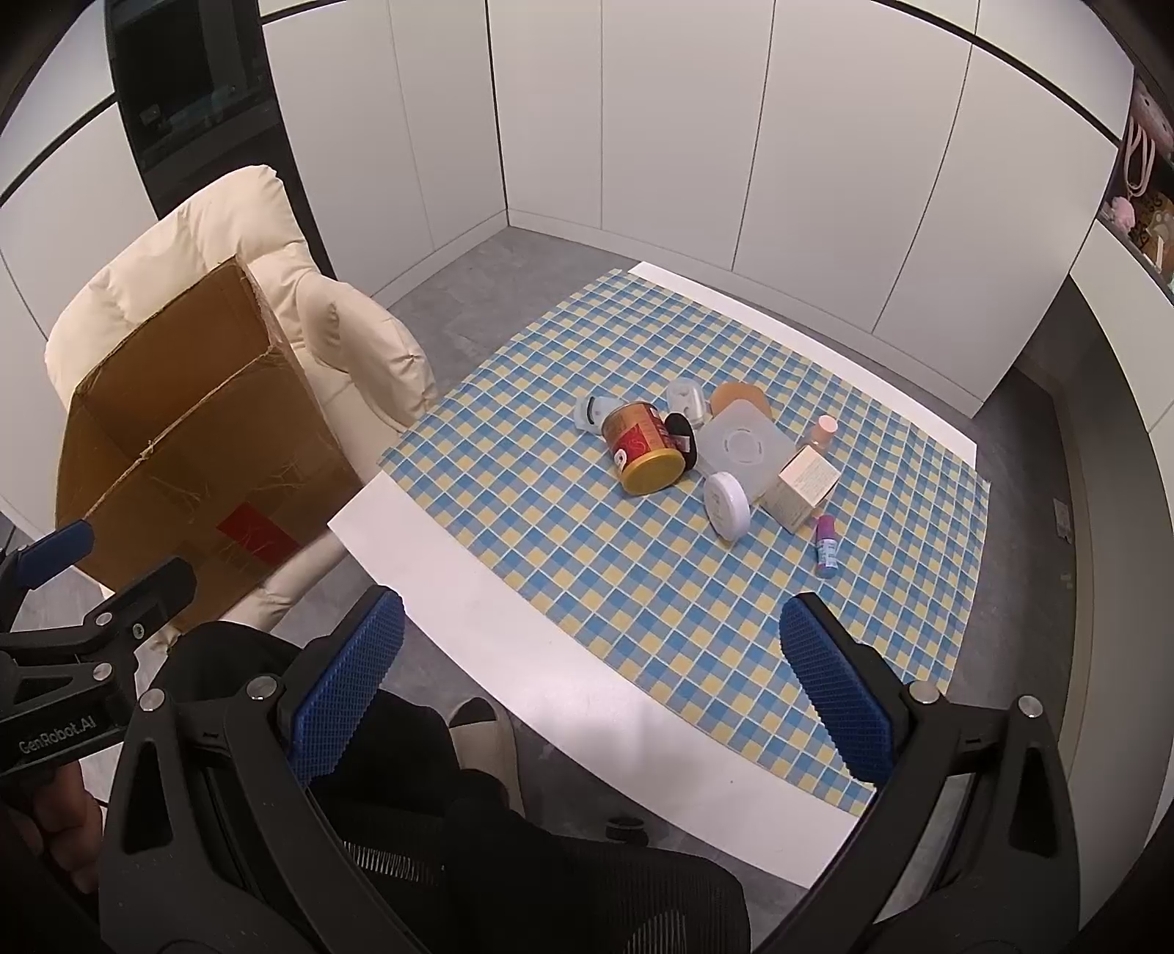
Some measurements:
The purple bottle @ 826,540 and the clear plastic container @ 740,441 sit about 4.7 inches from each other.
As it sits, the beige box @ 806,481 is 2.0 inches tall.
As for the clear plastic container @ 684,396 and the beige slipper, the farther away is the beige slipper.
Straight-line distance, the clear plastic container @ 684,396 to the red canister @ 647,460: 4.8 inches.
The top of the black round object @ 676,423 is 1.9 inches above the table.
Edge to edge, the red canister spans 2.0 inches.
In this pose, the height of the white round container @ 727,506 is 2.2 inches.
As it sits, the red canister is 2.2 inches tall.
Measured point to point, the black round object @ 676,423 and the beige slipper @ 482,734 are 21.7 inches apart.
